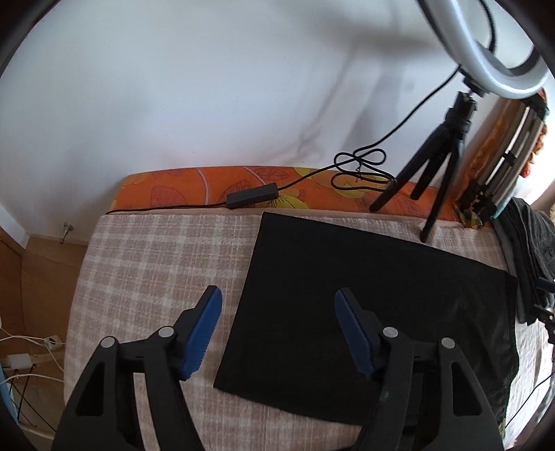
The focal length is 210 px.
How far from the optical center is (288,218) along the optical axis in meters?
0.26

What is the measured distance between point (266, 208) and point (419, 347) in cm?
24.1

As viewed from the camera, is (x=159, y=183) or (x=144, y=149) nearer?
(x=144, y=149)

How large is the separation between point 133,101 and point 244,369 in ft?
1.12

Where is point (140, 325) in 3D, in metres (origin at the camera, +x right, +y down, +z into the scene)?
(-0.156, 0.103, 0.189)

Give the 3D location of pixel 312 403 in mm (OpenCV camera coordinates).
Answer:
(34, 164, 157)

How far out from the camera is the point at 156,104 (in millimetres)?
202

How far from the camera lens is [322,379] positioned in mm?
171

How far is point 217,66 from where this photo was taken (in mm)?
170

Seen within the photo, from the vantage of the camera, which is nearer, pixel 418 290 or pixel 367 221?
pixel 418 290

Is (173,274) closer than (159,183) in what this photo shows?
Yes

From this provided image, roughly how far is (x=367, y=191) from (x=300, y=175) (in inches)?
4.18

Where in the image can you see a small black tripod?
(457, 124)

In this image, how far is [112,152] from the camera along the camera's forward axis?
0.839 feet

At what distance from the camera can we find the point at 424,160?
200mm

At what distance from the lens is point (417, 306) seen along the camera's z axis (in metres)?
0.20

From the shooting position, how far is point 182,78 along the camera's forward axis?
0.580ft

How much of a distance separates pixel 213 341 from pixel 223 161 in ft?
0.79
